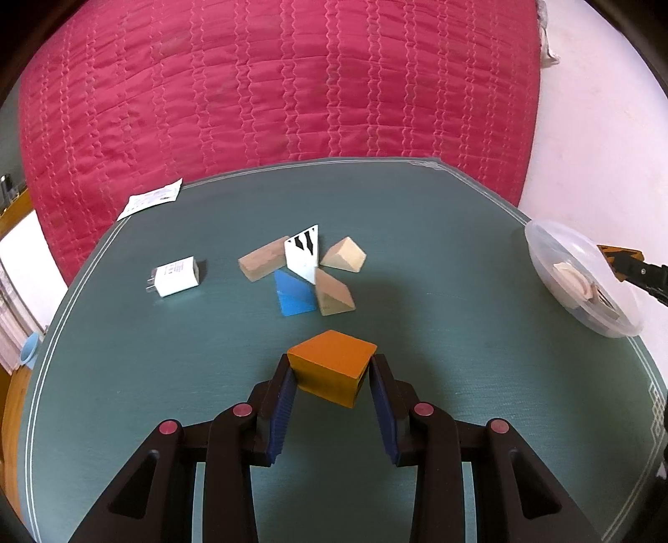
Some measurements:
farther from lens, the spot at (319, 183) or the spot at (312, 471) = spot at (319, 183)
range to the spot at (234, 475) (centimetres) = 5.0
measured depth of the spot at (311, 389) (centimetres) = 10.7
